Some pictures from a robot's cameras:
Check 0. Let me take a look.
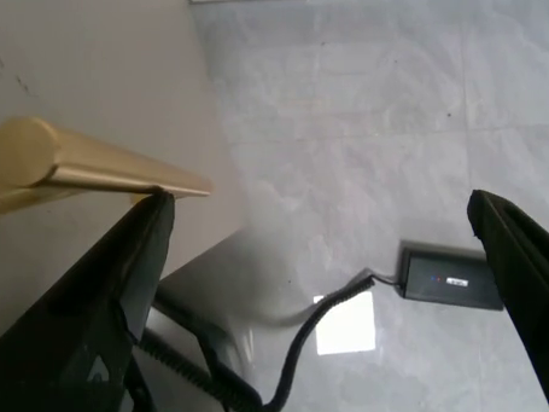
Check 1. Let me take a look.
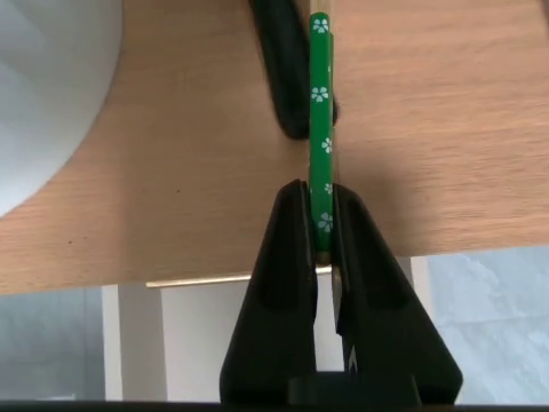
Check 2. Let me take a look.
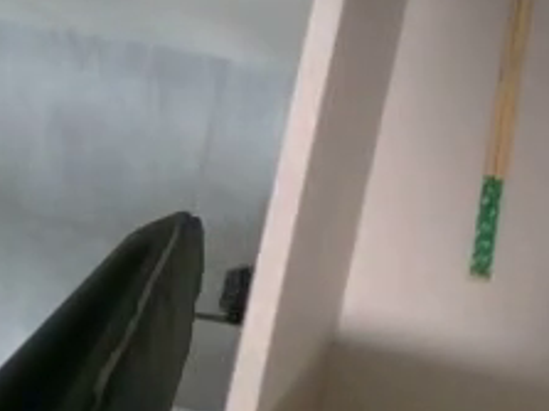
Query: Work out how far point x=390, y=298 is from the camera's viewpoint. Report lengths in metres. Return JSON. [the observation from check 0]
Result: {"value_m": 0.768}
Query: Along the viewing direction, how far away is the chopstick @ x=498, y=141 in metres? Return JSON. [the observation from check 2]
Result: {"value_m": 0.582}
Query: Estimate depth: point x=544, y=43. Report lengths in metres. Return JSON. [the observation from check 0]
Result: {"value_m": 0.769}
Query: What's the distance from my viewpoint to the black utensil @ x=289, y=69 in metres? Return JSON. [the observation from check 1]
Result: {"value_m": 0.156}
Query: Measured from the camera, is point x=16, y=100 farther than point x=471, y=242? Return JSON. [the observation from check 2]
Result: {"value": true}
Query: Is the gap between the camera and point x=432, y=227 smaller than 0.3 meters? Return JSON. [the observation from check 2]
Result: {"value": false}
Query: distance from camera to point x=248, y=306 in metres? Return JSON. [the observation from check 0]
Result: {"value_m": 0.772}
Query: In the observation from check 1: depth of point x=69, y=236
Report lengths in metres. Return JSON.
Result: {"value_m": 0.152}
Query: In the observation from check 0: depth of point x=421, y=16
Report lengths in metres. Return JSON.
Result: {"value_m": 0.768}
